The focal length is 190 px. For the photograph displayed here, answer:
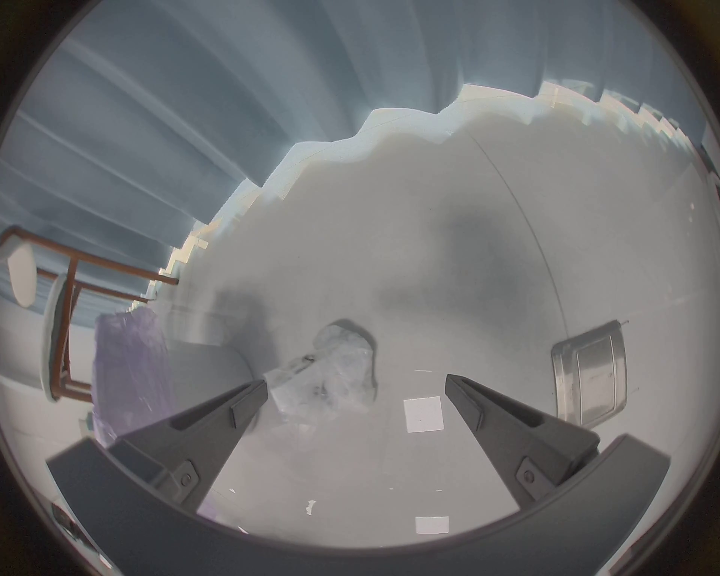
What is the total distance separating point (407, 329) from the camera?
228 mm

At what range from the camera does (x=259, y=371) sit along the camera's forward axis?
30.4 centimetres

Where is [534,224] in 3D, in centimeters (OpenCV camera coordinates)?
(22.3, -8.2, 18.9)

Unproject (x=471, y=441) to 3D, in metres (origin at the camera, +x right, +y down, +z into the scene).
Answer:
(0.128, 0.173, 0.167)

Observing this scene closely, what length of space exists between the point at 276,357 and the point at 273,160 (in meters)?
0.41

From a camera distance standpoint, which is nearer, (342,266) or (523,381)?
(523,381)

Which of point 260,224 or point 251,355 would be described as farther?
point 260,224

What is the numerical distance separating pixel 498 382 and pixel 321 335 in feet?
0.74

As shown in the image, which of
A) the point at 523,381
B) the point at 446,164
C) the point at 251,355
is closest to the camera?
the point at 523,381

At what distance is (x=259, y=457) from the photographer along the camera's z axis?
266 mm

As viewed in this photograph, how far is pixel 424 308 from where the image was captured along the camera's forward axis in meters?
0.23

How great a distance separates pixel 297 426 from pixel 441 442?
208 millimetres

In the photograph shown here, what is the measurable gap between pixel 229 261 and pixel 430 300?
1.479 ft

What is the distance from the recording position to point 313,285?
11.69 inches

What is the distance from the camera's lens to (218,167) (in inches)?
14.53

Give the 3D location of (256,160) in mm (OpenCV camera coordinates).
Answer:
(-218, -271, 334)

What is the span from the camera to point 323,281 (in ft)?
0.95

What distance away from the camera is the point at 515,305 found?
0.606ft

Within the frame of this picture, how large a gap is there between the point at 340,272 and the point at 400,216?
11.8 centimetres

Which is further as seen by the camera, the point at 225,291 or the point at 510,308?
the point at 225,291

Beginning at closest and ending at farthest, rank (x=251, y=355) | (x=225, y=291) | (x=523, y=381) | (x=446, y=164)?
(x=523, y=381)
(x=446, y=164)
(x=251, y=355)
(x=225, y=291)

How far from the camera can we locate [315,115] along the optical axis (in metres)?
0.27

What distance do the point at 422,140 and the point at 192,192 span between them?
53.6cm
